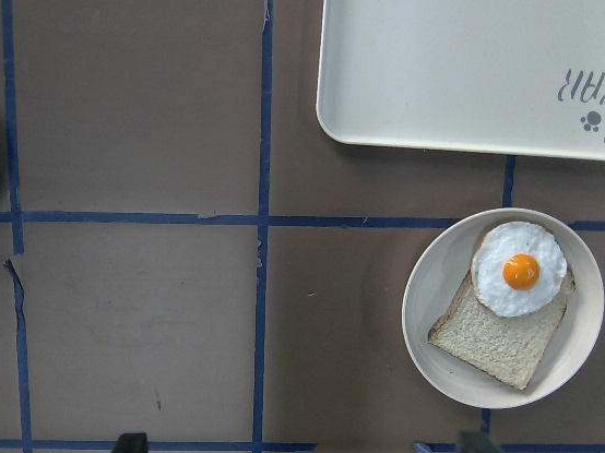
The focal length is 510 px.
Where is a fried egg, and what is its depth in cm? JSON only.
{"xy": [519, 264], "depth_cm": 47.5}
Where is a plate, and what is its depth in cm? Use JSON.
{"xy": [441, 267], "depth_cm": 50.1}
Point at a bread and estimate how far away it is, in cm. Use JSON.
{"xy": [503, 346], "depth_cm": 50.0}
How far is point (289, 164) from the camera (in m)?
0.489
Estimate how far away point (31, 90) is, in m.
0.474
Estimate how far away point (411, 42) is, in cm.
47.3
